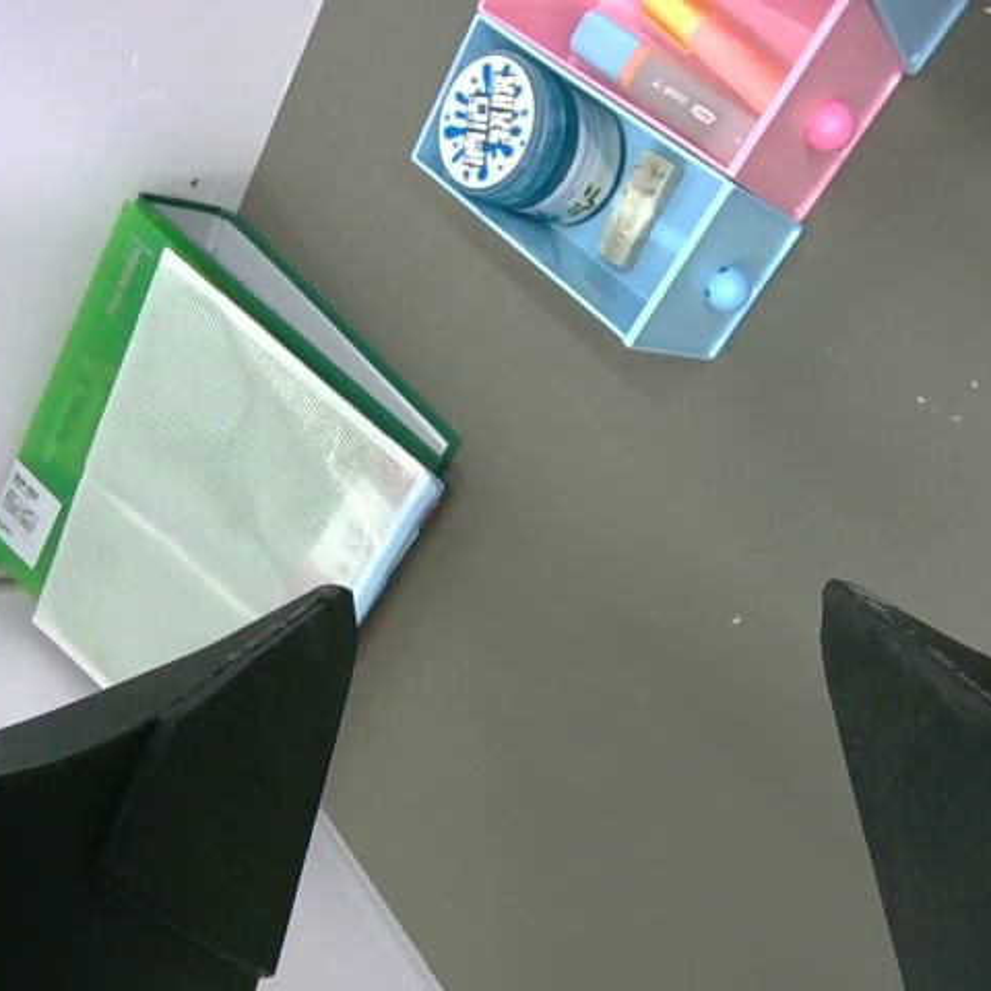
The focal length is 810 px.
Q: how far ahead of the gripper tips is the orange highlighter seen at (717,40) along its axis
A: 31 centimetres
Q: Right or left: which way to slide the gripper toward the orange highlighter seen at (717,40)?
A: right
